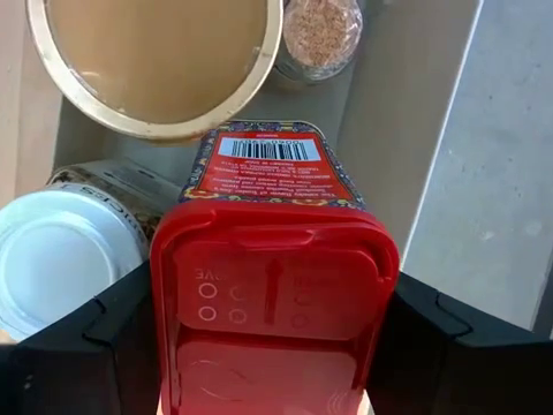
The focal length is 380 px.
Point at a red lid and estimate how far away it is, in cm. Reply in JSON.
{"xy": [275, 271], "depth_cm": 7.2}
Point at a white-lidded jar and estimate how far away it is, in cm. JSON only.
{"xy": [62, 242], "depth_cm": 9.9}
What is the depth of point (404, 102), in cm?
15.5
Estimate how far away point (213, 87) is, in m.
0.092
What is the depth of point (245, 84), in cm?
9.3
